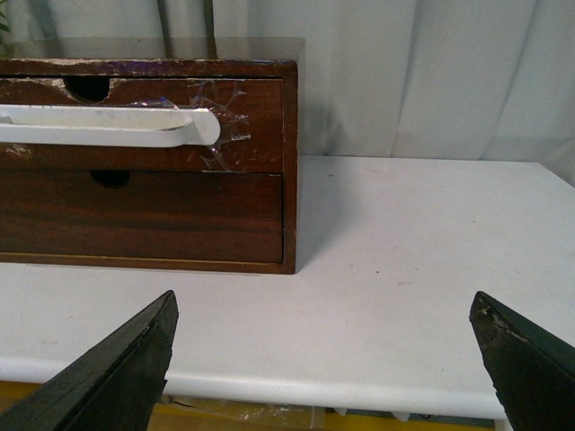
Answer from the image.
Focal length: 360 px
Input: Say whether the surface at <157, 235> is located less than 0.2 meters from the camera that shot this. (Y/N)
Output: N.
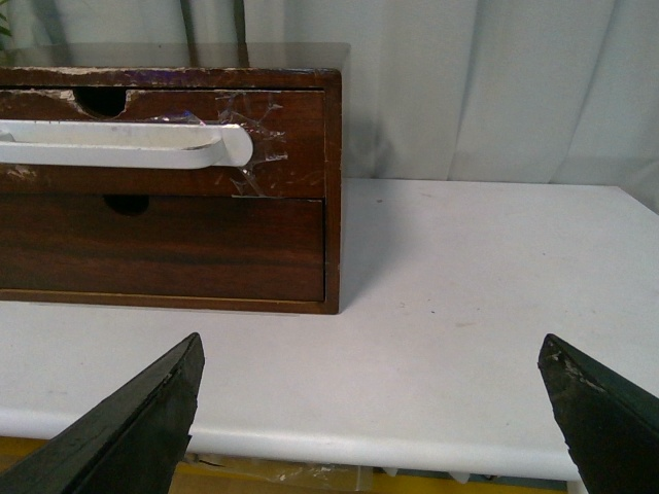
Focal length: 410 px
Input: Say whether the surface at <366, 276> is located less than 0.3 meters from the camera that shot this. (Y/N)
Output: N.
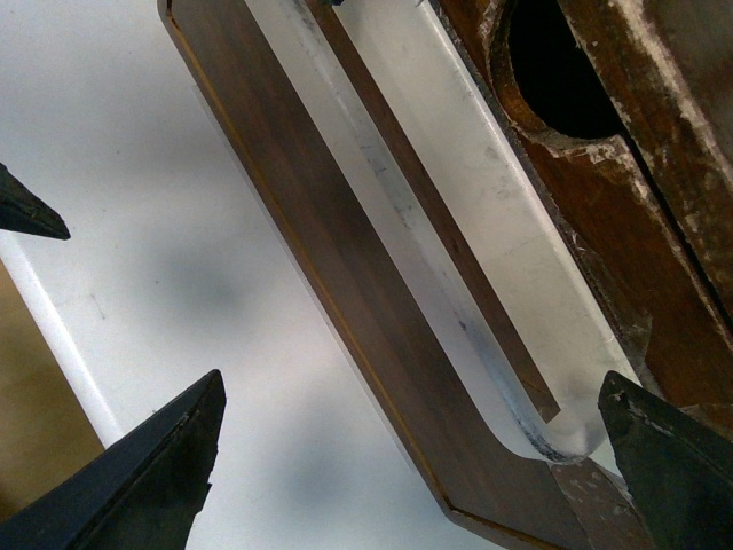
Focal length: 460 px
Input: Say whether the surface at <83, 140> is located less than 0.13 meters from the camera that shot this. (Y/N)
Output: N.
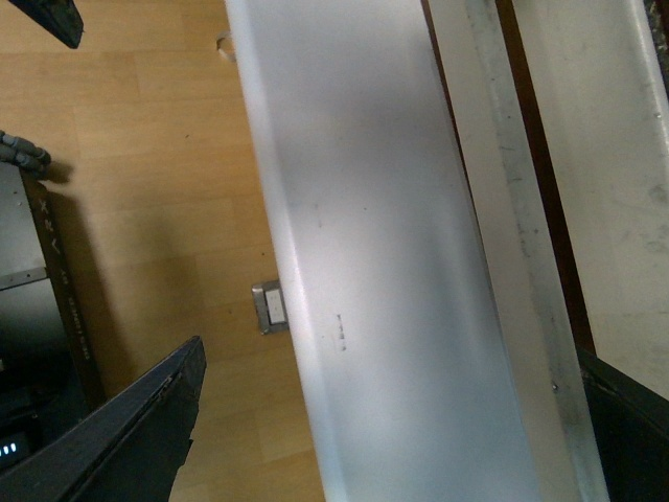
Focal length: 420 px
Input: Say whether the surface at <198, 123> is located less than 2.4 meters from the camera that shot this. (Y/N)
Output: Y.
